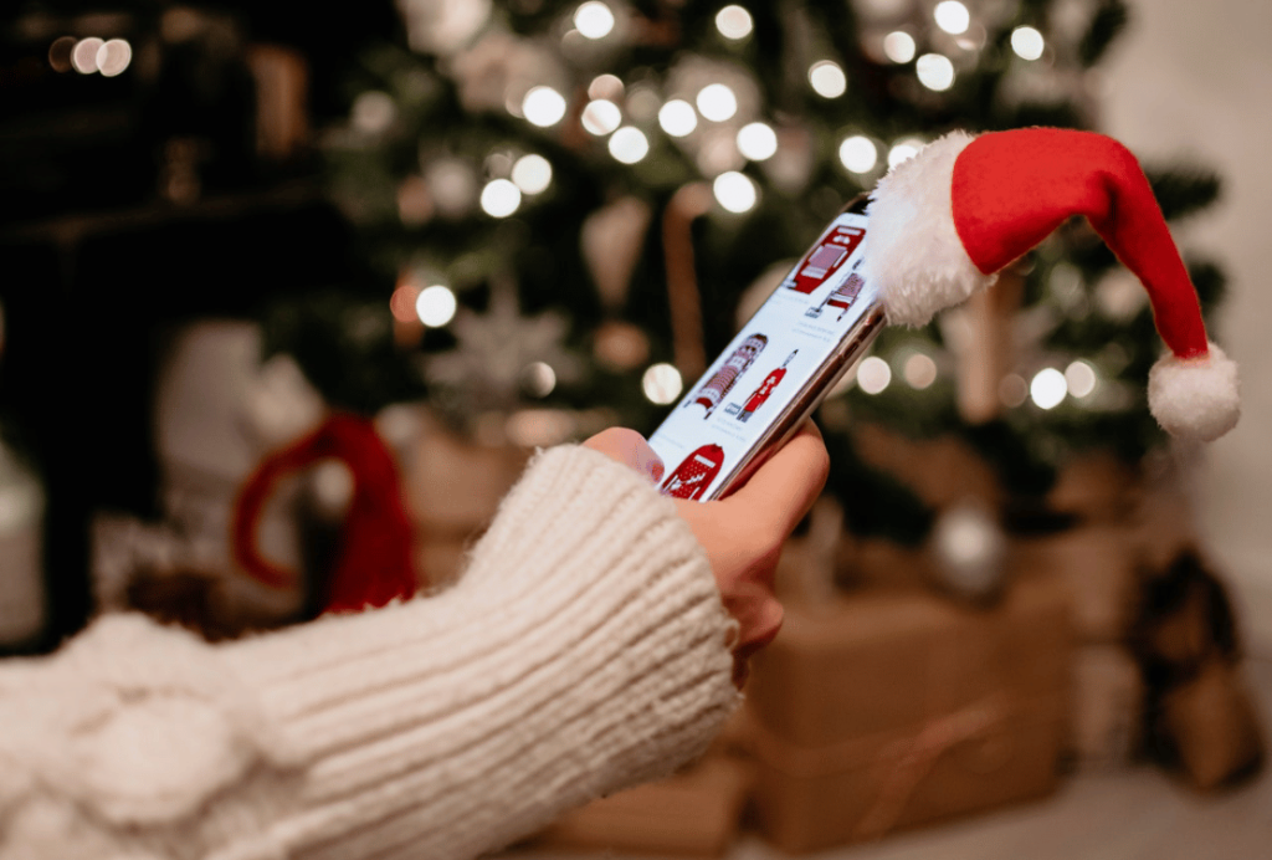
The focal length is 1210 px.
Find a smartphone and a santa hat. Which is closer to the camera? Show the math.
Smartphone: at (774, 368), depth ≈ 46.9 cm
Santa hat: at (1021, 210), depth ≈ 38.0 cm
Comparison: 38.0 < 46.9
Closer to the camera: santa hat
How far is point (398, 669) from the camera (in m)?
0.367
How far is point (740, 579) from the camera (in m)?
0.418
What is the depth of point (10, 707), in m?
0.326
